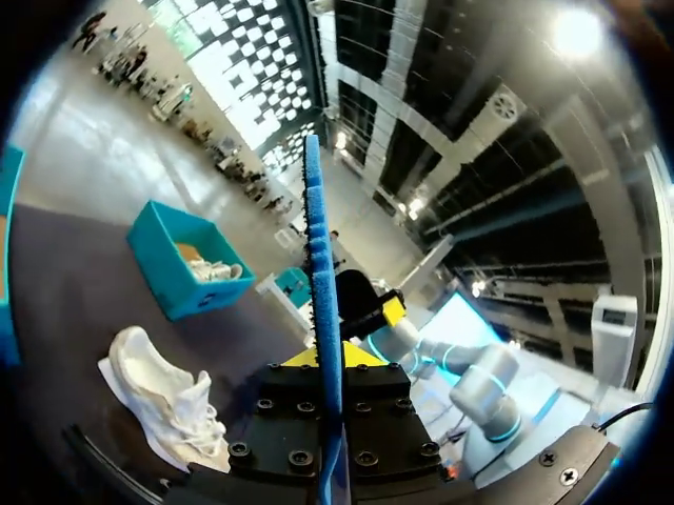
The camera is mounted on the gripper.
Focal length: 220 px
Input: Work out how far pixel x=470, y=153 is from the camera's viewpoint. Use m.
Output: Approximately 4.663m.
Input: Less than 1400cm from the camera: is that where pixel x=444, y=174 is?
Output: Yes.
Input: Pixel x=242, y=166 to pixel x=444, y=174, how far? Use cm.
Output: Approximately 721.3cm.
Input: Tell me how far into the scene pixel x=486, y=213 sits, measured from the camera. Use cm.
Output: Approximately 542.4cm.
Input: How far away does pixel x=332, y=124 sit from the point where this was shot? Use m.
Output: Approximately 8.593m.
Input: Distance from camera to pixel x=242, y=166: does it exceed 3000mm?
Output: Yes.
